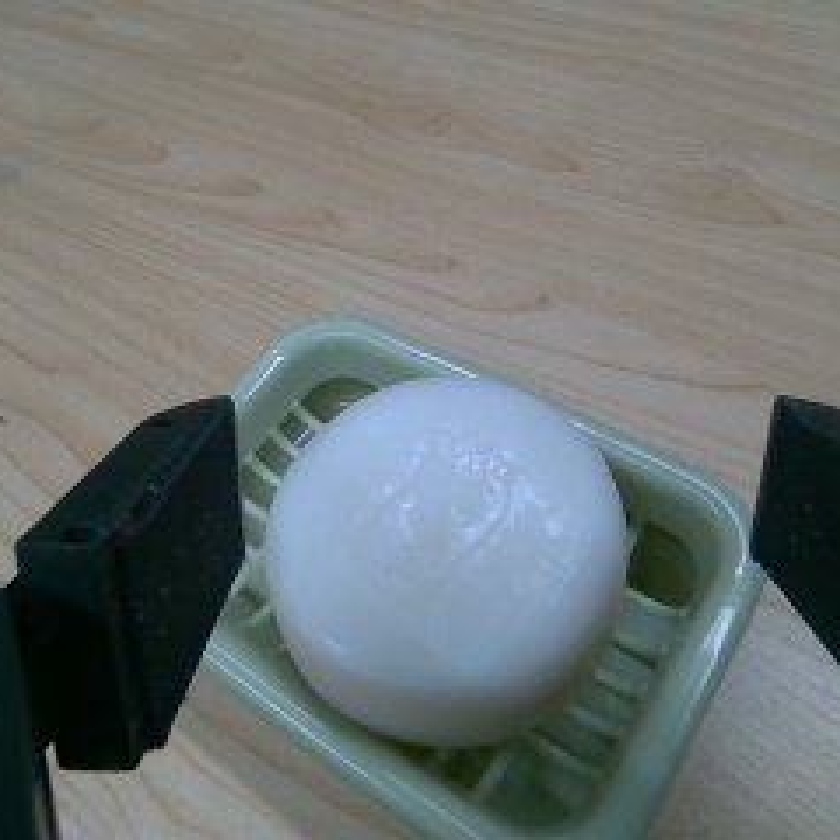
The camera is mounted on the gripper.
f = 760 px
The span of the round white soap bar near <449, 554> from edge to edge is 6 centimeters.
The depth of the pale green slotted soap dish near <694, 526> is 15 centimeters.
